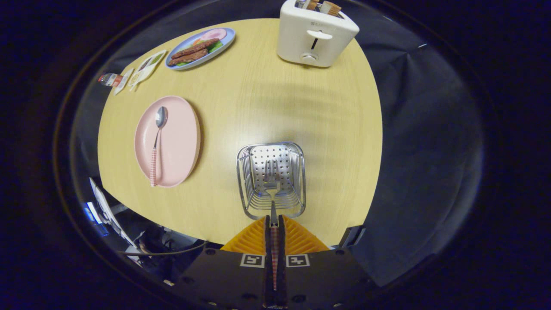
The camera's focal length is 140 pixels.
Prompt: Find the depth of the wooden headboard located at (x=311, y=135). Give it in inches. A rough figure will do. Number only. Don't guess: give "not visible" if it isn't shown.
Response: not visible

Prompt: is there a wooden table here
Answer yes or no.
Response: Yes.

